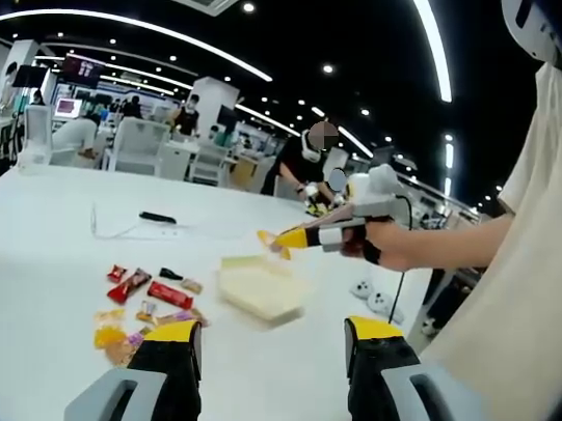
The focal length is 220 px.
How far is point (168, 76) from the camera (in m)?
4.572
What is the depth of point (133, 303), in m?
0.299
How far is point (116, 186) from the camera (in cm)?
72.0
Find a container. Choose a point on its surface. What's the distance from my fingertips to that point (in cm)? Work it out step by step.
Where the fingertips would meet: pixel (264, 303), depth ≈ 12.4 cm
Container: pixel (258, 290), depth ≈ 47.1 cm
Forward = object depth - fingertip depth = 47.1 - 12.4 = 34.7 cm
Right of the fingertips ≈ -2.2 cm
Down from the fingertips ≈ 10.9 cm
Distance = √(forward² + right² + down²) = √(34.7² + (-2.2)² + 10.9²) = 36.4 cm
